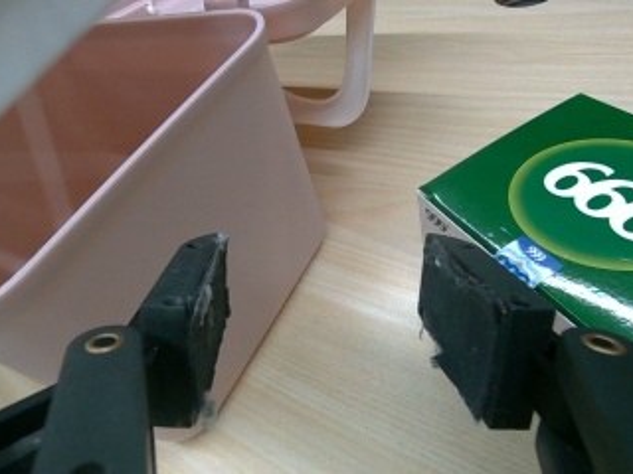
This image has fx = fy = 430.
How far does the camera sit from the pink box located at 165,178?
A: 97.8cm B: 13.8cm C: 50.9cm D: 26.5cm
B
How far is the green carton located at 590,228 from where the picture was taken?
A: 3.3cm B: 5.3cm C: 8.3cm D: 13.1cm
D
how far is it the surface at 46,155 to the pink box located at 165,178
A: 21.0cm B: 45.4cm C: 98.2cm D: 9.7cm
A
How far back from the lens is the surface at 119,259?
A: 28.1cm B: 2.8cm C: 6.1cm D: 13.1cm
D
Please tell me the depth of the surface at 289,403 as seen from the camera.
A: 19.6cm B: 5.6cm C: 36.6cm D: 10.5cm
A
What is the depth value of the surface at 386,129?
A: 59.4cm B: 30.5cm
B
